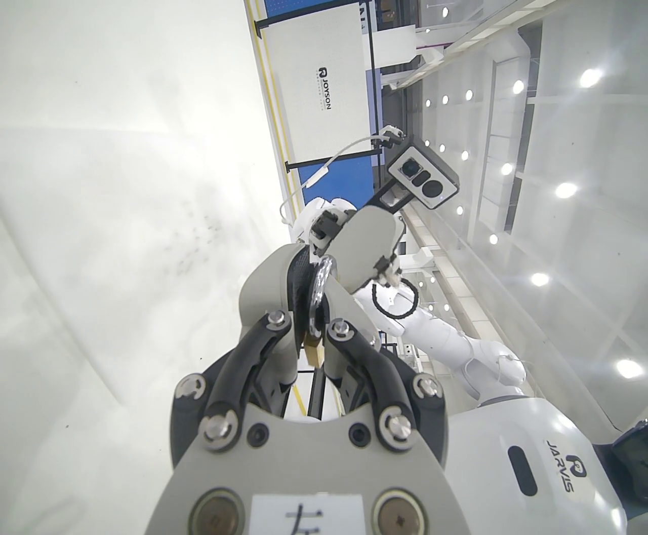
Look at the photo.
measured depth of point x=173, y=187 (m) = 0.25
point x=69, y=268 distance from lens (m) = 0.15
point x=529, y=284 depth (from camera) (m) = 5.60
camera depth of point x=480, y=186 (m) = 6.29
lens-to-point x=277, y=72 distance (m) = 2.69
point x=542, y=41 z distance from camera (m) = 4.01
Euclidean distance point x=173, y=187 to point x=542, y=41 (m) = 7.28
